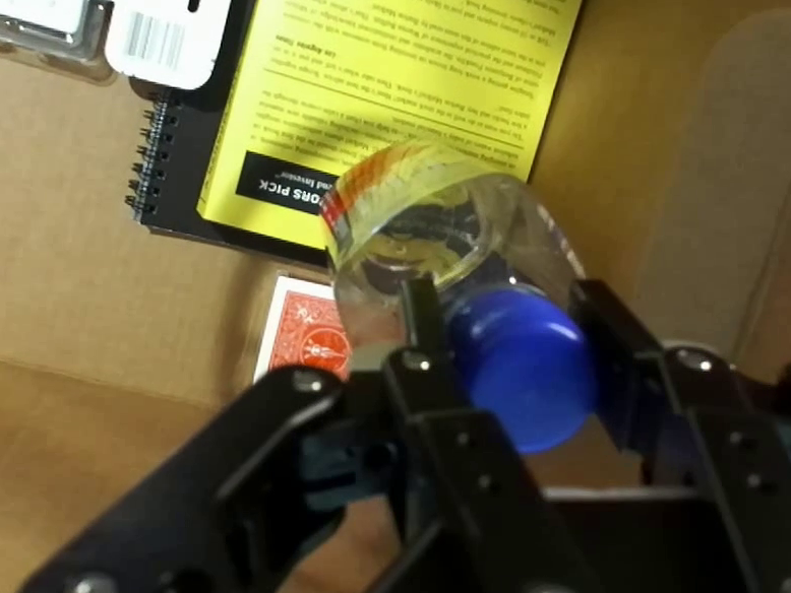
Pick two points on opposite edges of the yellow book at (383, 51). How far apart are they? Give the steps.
Physical size: about 13.9 cm
Opposite edges: (253, 12), (551, 101)
Size in pixels = sqrt((551 - 253)^2 + (101 - 12)^2) = 311 px
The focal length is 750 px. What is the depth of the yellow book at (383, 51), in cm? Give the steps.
Depth = focal length * physical size / size in pixels = 750 * 13.9 / 311 = 33.5 cm
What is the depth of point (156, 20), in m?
0.322
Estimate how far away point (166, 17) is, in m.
0.323
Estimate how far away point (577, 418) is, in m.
0.153
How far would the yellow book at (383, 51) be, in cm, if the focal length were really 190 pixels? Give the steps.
Depth = focal length * physical size / size in pixels = 190 * 13.9 / 311 = 8.5 cm
